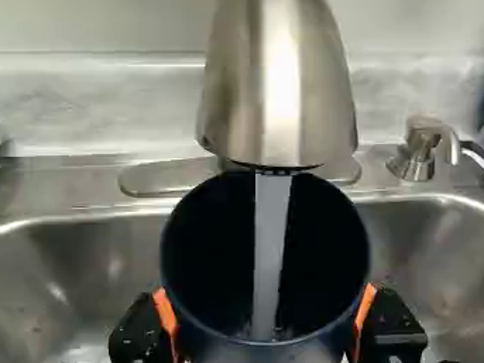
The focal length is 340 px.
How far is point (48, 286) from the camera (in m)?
0.335
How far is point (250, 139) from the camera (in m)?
0.092
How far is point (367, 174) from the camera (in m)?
0.381
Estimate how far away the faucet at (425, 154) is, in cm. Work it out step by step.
Actual span ≈ 6.7 cm
Endpoints: (413, 181), (441, 123)
Span in the image = √((441 − 413)² + (181 − 123)²) = 64 px
Distance from the camera = focal length × actual span / span in the image = 340 × 6.7 / 64 = 35.6 cm
